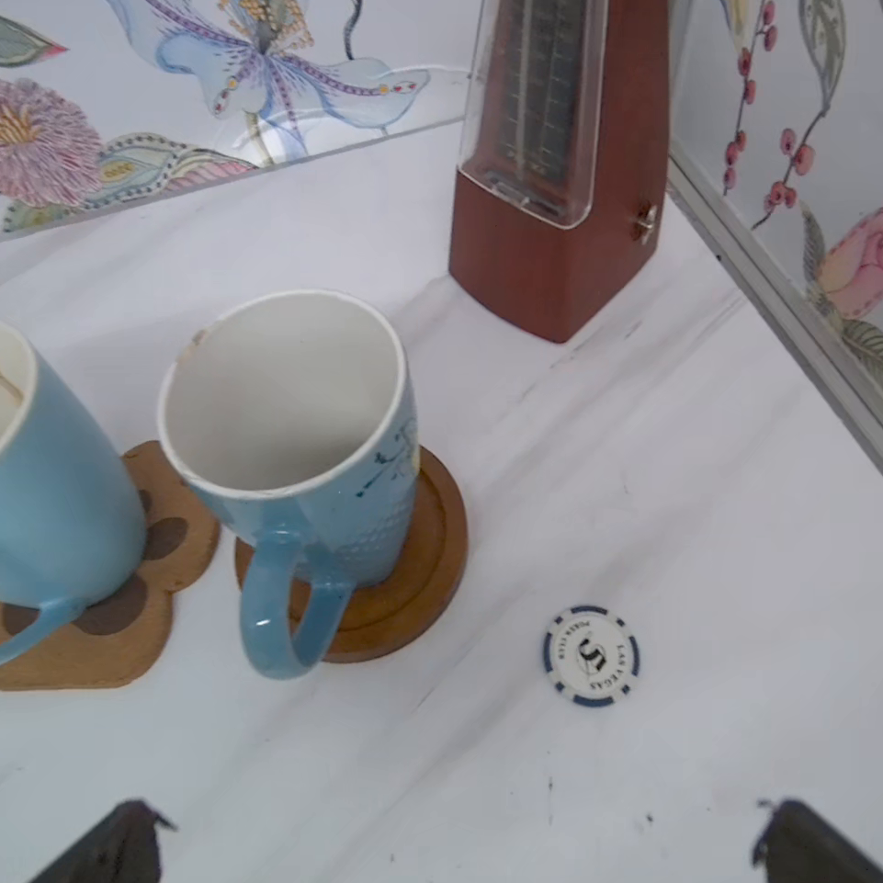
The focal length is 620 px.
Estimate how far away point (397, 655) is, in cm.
26.9
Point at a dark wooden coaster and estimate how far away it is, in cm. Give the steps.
Pixel: (424, 567)
Edges: (372, 658), (456, 483)
Size in the image = √((456 − 372)² + (658 − 483)²) = 194 px
Actual size ≈ 8.4 cm
Distance = focal length × actual size ÷ size in the image = 620 × 8.4 ÷ 194 = 26.8 cm
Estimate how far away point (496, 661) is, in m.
0.265
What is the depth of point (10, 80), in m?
0.413
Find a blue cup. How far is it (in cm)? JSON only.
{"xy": [291, 413], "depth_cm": 25.1}
